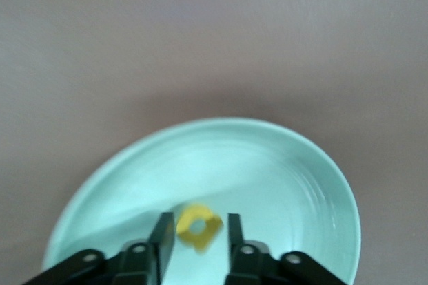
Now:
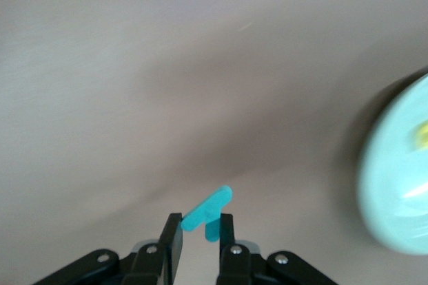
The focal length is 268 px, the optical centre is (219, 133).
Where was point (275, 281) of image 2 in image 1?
on the gripper
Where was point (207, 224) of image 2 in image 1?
moved
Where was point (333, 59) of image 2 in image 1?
[33, 88]
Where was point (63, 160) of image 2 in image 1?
out of view
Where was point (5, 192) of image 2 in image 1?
out of view
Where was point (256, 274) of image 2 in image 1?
on the gripper
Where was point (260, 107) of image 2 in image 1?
out of view
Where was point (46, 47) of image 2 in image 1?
out of view
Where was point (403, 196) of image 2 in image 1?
out of view
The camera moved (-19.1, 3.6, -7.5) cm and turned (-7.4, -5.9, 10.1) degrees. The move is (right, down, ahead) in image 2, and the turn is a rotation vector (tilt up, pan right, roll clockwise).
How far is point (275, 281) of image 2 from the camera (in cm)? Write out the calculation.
In image 1: it moves with the camera, so can't triangulate
Depth by eye ≈ 10.4 cm
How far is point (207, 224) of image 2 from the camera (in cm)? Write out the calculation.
In image 1: it moved, so can't triangulate
Depth by eye ≈ 14.9 cm
